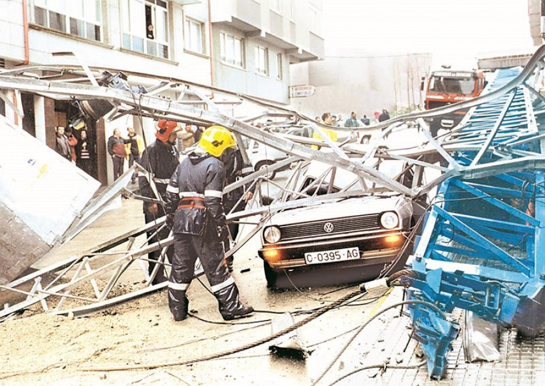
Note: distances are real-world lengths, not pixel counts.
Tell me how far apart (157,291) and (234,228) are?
1.52 metres

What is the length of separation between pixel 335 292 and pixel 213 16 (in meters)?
11.7

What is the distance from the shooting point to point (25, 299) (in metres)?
5.54

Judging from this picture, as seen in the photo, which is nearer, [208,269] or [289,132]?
[208,269]

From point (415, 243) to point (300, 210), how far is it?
6.39 ft

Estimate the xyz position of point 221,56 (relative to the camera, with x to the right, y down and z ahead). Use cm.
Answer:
(-142, -377, 1521)

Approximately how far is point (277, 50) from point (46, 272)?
962cm

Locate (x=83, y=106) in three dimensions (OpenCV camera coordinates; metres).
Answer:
(-1.75, -0.80, 5.09)

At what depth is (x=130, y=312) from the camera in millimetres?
4957

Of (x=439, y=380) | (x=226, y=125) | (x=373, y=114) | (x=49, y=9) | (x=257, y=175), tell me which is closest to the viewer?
(x=439, y=380)

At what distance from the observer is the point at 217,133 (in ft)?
15.6

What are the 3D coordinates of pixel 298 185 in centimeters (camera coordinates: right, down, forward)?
(30, -8, 640)

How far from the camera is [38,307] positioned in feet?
17.1

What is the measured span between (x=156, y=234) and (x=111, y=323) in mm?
974

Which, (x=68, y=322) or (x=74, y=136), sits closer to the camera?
(x=68, y=322)

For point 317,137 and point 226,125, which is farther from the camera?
point 317,137

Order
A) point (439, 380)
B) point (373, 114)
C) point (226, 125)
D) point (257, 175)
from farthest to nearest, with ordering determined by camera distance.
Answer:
point (373, 114), point (257, 175), point (226, 125), point (439, 380)

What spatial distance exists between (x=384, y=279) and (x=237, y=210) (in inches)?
131

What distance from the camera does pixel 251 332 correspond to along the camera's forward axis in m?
4.30

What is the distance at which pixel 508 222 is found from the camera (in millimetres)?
3717

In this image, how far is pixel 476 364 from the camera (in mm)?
3197

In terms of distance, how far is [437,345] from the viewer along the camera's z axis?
116 inches

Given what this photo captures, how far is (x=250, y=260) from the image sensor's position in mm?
7008
